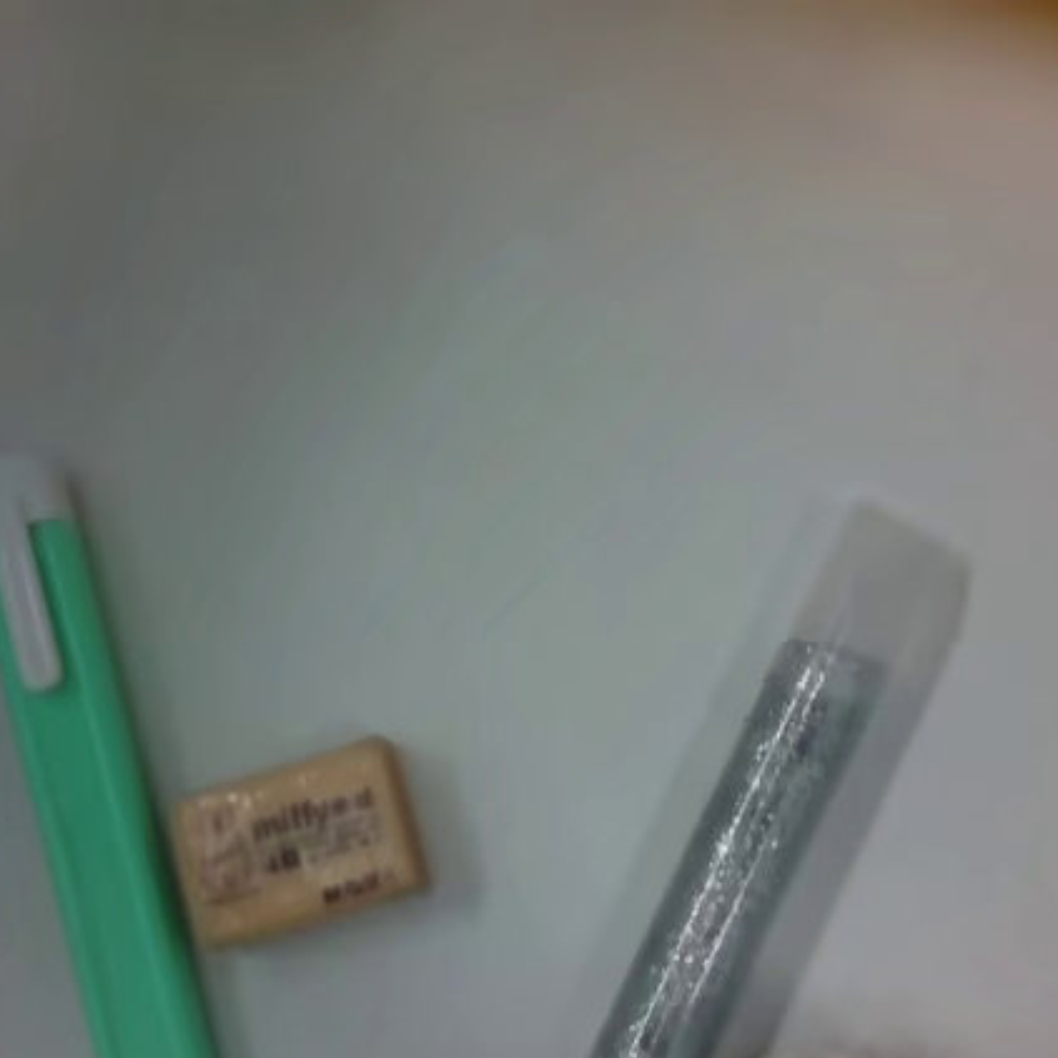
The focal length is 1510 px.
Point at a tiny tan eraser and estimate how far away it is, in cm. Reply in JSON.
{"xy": [297, 841], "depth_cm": 20.5}
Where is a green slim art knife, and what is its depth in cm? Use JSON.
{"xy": [119, 866], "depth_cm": 21.2}
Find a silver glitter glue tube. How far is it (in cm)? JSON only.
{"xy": [730, 941], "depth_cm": 20.6}
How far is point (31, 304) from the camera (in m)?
0.240
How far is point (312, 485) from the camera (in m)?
0.229
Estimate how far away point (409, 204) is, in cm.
23.4
